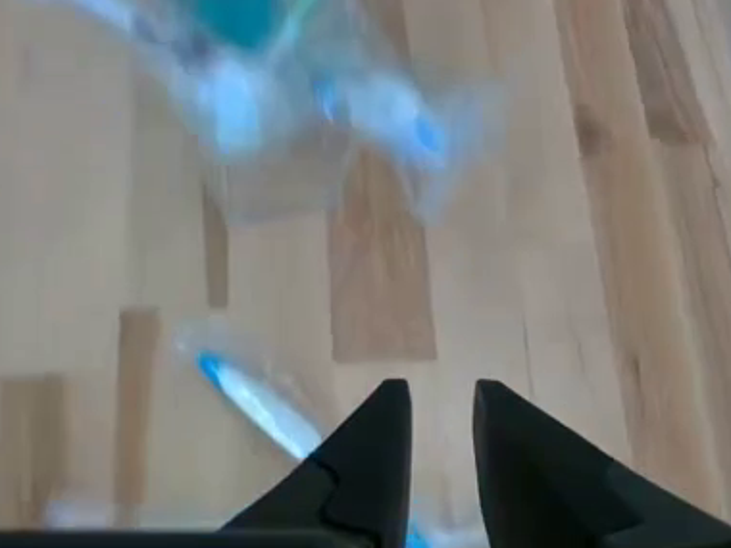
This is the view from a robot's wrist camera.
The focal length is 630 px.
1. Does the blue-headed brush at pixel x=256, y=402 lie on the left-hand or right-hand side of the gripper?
Left
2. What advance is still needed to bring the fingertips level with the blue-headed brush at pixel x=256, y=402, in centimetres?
12.4 cm
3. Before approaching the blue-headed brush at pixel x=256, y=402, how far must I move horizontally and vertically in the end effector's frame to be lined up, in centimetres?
Left by 6.1 cm; down by 7.1 cm
